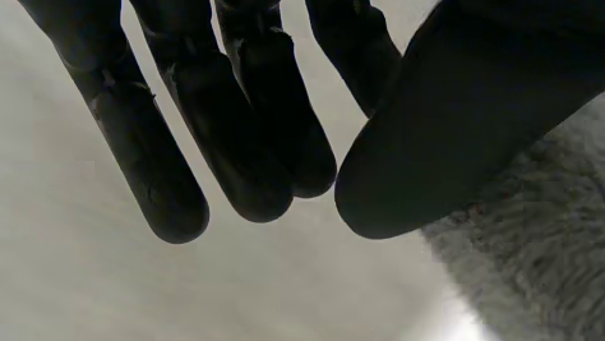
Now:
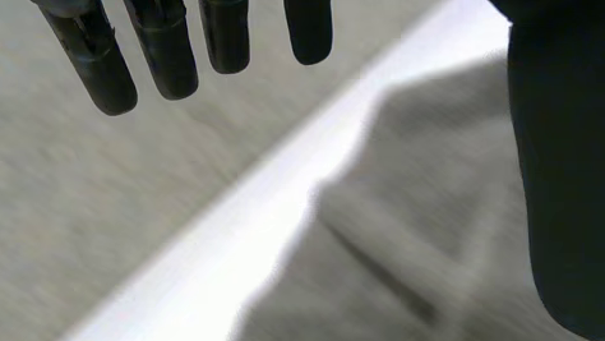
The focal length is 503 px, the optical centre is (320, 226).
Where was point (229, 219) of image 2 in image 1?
out of view
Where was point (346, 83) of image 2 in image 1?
[429, 294]
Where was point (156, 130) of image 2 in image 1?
out of view
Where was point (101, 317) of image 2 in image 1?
out of view
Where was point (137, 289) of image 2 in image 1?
out of view
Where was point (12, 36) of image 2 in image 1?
[42, 296]
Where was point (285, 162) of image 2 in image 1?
out of view
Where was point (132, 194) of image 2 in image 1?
out of view
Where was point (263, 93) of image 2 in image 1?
[334, 321]
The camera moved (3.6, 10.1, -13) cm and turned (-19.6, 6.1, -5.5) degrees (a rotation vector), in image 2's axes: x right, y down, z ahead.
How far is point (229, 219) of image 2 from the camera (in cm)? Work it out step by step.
Same point in image 1: out of view, so can't triangulate
Depth by eye ≈ 66.8 cm
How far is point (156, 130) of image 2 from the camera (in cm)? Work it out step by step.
Same point in image 1: out of view, so can't triangulate
Depth by eye ≈ 69.6 cm
